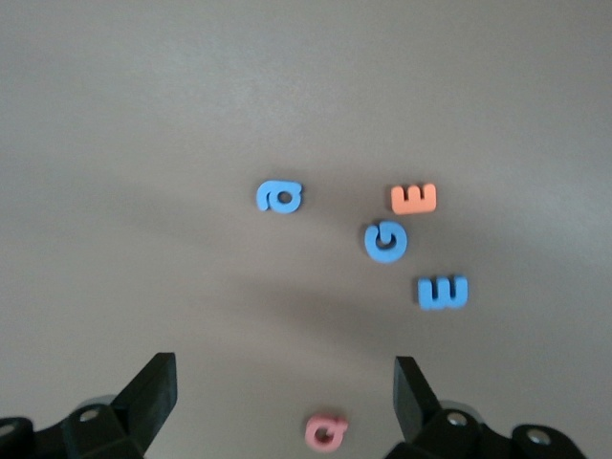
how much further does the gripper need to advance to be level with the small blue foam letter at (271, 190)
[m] 0.124 m.
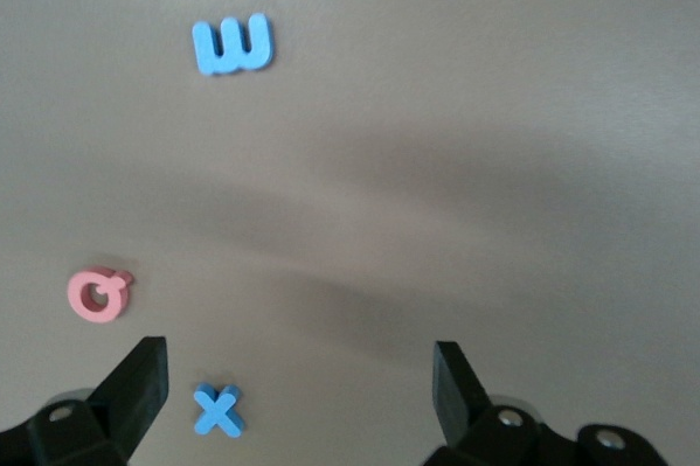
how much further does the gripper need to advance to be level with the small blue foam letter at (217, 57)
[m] 0.064 m.
